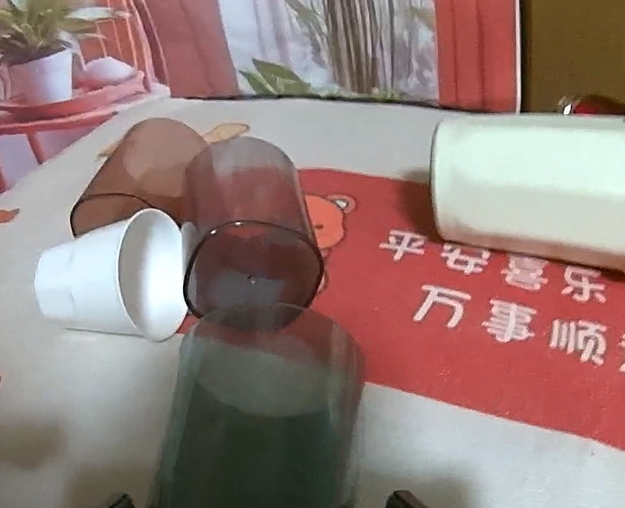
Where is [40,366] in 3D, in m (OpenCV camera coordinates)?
(-0.149, 0.057, 0.265)

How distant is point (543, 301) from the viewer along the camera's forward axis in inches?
10.40

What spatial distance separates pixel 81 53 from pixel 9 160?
0.996ft

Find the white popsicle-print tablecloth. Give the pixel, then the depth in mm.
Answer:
[467,469], 192 mm

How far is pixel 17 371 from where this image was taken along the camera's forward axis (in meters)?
0.264

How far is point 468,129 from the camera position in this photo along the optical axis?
27.4 cm

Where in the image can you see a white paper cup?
(113, 281)

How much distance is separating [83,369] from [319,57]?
1.856ft

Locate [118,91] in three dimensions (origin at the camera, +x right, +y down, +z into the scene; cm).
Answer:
(-29.5, -26.8, 79.1)

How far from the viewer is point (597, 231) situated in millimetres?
245

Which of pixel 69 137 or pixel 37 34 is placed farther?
pixel 69 137

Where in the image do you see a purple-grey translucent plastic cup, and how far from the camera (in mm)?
(250,237), 235 mm

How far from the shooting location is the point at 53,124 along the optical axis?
33.40 inches

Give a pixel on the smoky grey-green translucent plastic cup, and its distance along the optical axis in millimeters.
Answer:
(254, 469), 117 millimeters

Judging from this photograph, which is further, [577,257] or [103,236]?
[577,257]

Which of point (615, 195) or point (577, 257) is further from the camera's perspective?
point (577, 257)

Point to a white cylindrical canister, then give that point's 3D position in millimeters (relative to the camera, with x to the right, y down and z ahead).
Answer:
(560,194), at (122, -34, 246)

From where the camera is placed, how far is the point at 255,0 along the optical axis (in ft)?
2.192

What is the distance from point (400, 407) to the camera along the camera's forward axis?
0.722 ft

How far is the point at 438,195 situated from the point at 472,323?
0.068 meters

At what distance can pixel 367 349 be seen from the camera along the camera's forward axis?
0.820 ft

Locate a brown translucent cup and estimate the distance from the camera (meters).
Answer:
(142, 172), 0.309 meters

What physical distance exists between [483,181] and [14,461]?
267 millimetres
